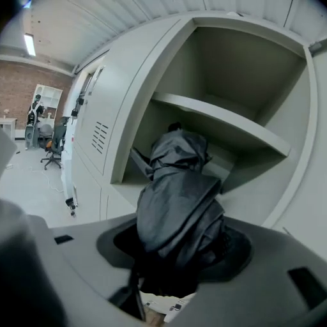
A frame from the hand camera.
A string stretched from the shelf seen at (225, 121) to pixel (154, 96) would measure 6.0 inches.
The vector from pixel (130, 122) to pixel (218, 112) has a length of 5.9 inches.
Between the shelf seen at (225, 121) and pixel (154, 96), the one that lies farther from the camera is pixel (154, 96).
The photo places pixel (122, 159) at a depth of 7.2 inches.
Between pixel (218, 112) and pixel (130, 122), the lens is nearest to pixel (218, 112).
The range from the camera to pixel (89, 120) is 8.8 inches.
